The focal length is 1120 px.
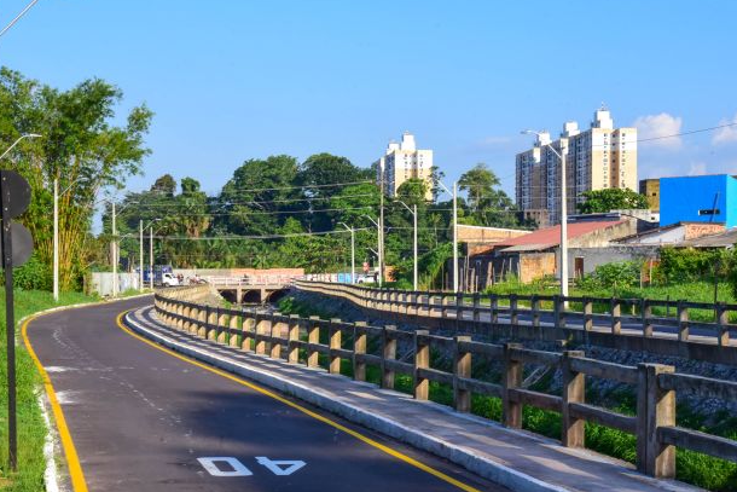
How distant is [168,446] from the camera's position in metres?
14.8

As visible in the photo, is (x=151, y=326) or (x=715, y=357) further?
(x=151, y=326)

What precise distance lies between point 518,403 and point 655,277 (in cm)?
5514

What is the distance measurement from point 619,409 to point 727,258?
111 feet

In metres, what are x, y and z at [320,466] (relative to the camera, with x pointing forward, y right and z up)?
(13.23, -0.57, -2.61)

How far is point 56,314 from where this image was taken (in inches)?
2458

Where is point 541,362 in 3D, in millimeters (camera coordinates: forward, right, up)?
(14403, 2243, -1501)

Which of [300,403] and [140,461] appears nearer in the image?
[140,461]

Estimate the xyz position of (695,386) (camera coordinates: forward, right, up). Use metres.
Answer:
(10.76, 3.17, -1.36)

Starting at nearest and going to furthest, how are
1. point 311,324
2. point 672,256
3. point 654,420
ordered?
1. point 654,420
2. point 311,324
3. point 672,256

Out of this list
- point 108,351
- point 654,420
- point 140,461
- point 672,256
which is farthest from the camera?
point 672,256

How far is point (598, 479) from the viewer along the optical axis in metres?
11.4

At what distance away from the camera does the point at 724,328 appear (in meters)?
26.3

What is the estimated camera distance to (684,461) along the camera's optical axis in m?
17.6

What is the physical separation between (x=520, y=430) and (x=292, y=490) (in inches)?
171

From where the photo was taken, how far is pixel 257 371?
23.9 meters

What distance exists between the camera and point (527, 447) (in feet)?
44.3

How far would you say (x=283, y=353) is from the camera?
29.3 m

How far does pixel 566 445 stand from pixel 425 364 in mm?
5167

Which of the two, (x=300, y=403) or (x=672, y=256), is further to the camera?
(x=672, y=256)

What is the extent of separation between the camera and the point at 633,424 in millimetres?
11756

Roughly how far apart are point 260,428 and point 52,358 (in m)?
16.4

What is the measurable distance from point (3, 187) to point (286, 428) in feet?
19.2
